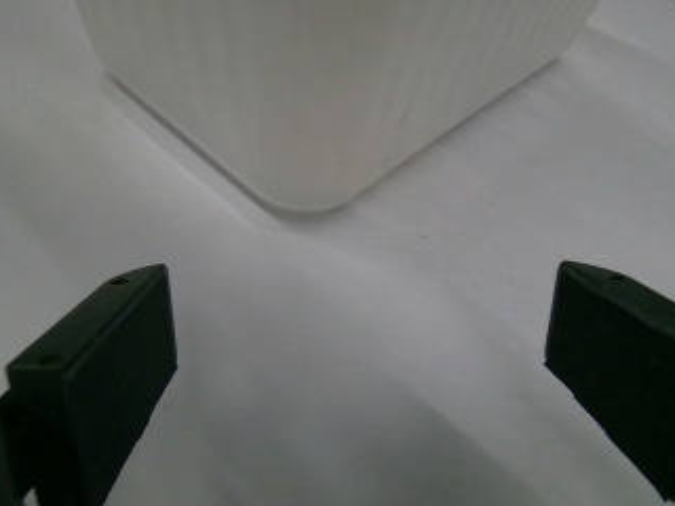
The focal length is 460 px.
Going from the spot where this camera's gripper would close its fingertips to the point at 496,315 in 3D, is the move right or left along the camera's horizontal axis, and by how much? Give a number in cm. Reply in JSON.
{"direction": "right", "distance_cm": 4.5}

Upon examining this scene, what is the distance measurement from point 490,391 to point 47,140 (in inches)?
6.63

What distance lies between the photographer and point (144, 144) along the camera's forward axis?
16.6 cm

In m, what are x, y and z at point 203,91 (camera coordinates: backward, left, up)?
(-0.131, 0.039, 0.047)

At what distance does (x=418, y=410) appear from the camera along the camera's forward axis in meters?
0.123

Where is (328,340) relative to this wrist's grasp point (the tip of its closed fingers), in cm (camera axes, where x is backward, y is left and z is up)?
(-1.8, 0.8, -1.8)

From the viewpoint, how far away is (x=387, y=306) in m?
0.141

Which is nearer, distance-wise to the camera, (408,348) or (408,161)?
(408,348)

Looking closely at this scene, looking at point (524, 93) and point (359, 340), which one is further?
point (524, 93)

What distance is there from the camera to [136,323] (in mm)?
73

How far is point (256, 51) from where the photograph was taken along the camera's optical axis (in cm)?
10.3

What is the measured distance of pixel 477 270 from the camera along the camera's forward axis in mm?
156

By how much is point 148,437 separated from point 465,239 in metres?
0.117

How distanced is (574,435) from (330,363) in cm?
6.9

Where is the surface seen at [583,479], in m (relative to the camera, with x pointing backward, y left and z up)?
(-0.119, -0.063, -0.058)

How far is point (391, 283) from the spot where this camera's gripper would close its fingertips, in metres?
0.036

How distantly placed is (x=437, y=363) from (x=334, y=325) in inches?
1.24

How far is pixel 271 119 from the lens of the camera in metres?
0.116

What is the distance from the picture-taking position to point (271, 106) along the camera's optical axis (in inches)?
4.45

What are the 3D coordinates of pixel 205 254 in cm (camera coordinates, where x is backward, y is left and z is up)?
(-14.1, 4.1, 0.0)

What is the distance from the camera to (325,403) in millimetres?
119

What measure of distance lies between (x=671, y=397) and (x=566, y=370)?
0.078 ft

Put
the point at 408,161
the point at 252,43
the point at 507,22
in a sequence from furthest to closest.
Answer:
the point at 408,161 > the point at 507,22 > the point at 252,43

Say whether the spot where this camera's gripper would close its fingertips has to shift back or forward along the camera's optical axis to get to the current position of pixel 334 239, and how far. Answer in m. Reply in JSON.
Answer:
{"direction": "forward", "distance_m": 0.041}

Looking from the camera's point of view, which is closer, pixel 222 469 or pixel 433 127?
pixel 222 469

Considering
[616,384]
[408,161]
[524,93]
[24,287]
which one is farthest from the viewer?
[524,93]

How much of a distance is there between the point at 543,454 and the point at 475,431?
0.018 m
